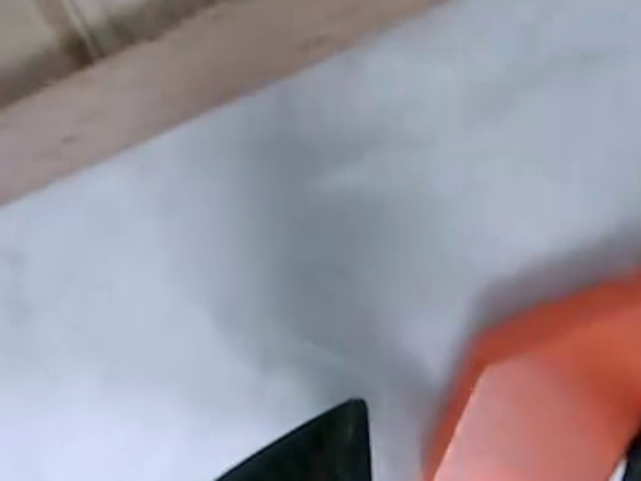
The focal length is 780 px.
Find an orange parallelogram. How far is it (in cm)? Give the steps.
Position in the image: (565, 420)
Edge pixels: (460, 369), (619, 463)
Span in pixels = sqrt((619 - 460)**2 + (463 - 369)**2) = 185 px
Actual span ~ 2.9 cm
Distance from the camera = focal length * actual span / span in pixels = 780 * 2.9 / 185 = 12.2 cm
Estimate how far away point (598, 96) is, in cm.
9.8
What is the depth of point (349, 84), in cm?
9.9
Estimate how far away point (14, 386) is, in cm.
12.4
